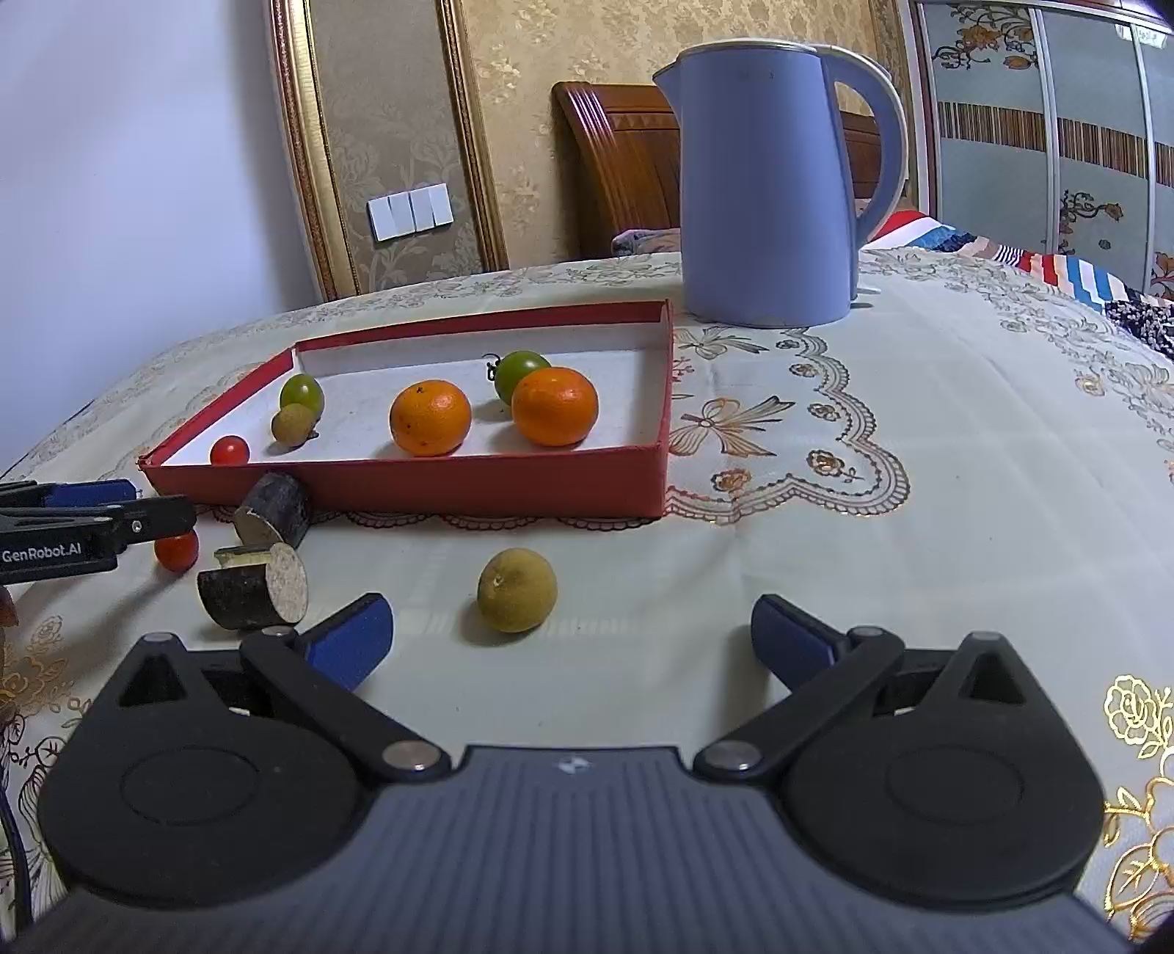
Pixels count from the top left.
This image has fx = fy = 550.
### which is nearer, the orange at (430, 412) or the yellow-green fruit at (515, 588)
the yellow-green fruit

### How far is the red tray at (352, 468) from where the picture was taken?
22.7 cm

### Do you know how wide the yellow-green fruit at (515, 588) is?
2.5 cm

### Depth estimate for the blue kettle at (772, 230), please.
36.1 cm

